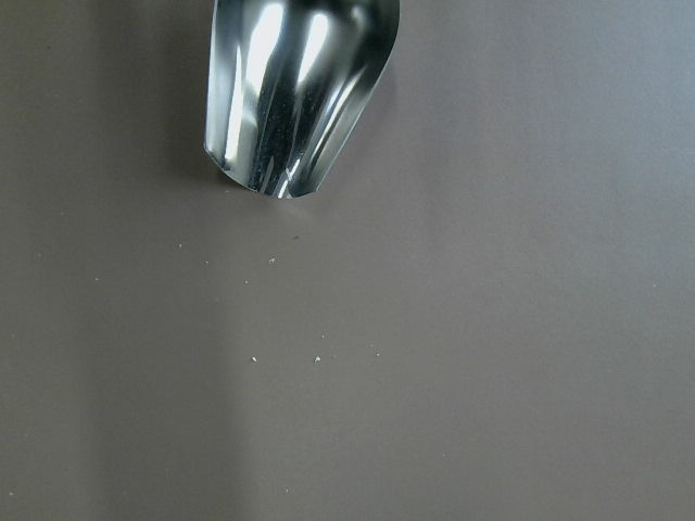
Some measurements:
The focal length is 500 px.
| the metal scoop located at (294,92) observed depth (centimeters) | 28.1 |
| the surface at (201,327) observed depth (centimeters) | 30.9 |
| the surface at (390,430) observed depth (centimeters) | 32.0 |
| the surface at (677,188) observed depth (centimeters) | 31.9 |
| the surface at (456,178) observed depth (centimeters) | 31.1 |
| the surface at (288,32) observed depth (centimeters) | 27.5 |
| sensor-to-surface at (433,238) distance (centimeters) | 31.3 |
